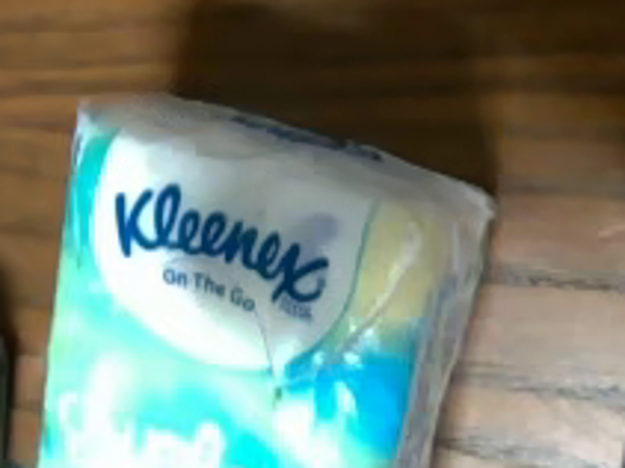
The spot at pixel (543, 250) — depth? 13.0 cm.
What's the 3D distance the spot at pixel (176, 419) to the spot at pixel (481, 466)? 4.6 cm.
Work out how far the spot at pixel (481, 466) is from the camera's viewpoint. 14.1 cm.
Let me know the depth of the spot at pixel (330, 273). 11.2 cm.
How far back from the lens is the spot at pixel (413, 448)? 12.5 cm.
